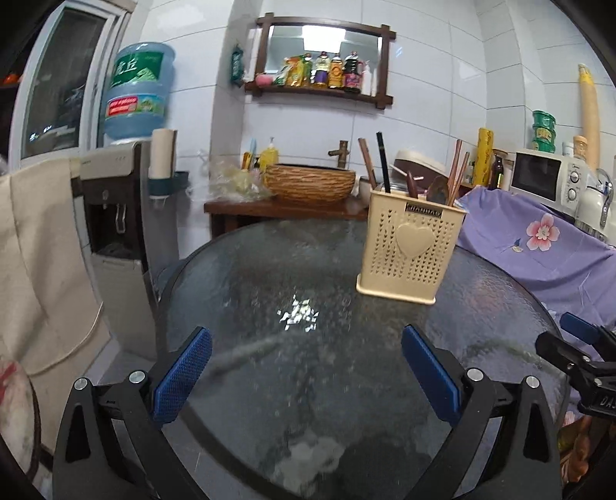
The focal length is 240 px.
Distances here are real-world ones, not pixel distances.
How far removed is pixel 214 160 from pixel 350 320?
2.741ft

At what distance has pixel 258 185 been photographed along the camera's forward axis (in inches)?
34.92

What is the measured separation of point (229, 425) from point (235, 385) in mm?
44

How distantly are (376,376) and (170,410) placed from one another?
204mm

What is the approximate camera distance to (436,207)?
0.28 meters

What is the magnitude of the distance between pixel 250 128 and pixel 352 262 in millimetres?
1047

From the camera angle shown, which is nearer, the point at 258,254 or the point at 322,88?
the point at 258,254

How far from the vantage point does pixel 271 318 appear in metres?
0.29

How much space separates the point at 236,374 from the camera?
0.20m

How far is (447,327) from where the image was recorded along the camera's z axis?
0.29 meters

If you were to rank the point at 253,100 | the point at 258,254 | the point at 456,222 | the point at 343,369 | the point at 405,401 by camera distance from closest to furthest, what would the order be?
the point at 405,401 < the point at 343,369 < the point at 456,222 < the point at 258,254 < the point at 253,100

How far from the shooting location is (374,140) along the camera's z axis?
1136mm

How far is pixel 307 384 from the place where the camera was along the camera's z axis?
20.3cm

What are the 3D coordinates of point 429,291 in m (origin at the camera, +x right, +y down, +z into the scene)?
(0.189, 0.050, 0.332)

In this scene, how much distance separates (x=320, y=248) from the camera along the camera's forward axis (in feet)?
1.71

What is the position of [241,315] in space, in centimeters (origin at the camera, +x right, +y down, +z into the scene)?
(-8.4, 7.2, 28.8)

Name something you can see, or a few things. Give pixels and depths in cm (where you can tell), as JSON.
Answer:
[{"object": "microwave", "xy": [549, 179]}, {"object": "woven basin", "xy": [310, 182], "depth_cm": 82.8}, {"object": "cream perforated utensil holder", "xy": [411, 242], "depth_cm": 30.6}, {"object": "round dark glass table", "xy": [269, 270]}, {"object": "water dispenser", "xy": [115, 215]}, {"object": "beige cloth", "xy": [42, 250]}]

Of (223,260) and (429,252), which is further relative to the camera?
(223,260)
